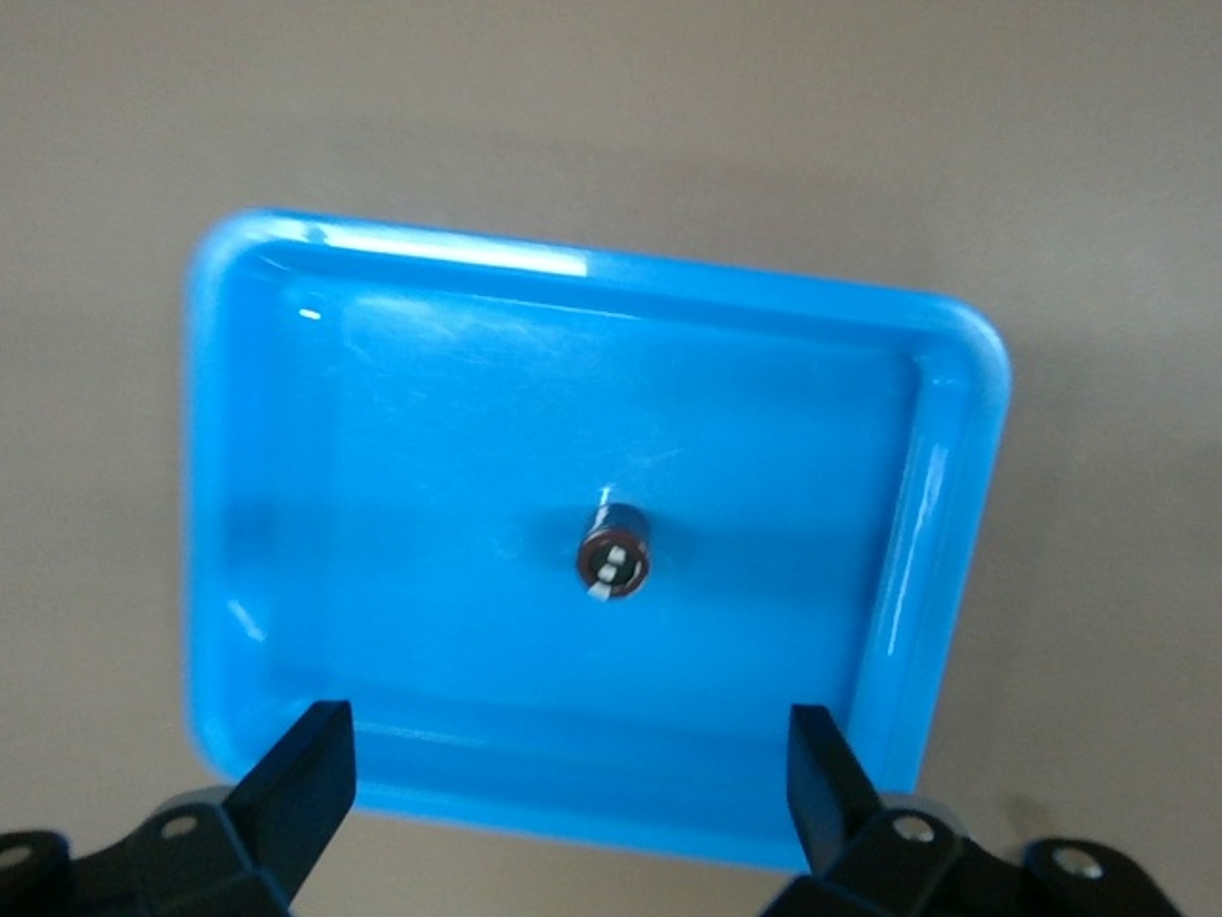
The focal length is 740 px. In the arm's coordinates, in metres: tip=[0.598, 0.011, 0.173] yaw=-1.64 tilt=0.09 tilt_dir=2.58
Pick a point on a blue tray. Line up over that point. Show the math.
Blue tray: pixel (422, 402)
Where the gripper would land: (606, 563)
Error right in the picture ≈ -0.084 m
Error up in the picture ≈ 0.063 m
Picture right, in the arm's axes = (cos(yaw), sin(yaw)) = (cos(-1.64), sin(-1.64)) = (-0.069, -0.998)
Picture up, in the arm's axes = (-sin(yaw), cos(yaw)) = (0.998, -0.069)
Move = error right * picture right + error up * picture up = -0.084 * (-0.069, -0.998) + 0.063 * (0.998, -0.069) = (0.069, 0.079) m
Target = tip + move = (0.598, 0.011) + (0.069, 0.079) = (0.667, 0.090) m
Distance to move = sqrt(0.069^2 + 0.079^2) = 0.105 m
Lined up to begin with (within 0.02 m)? 0.105 >= 0.02, so no
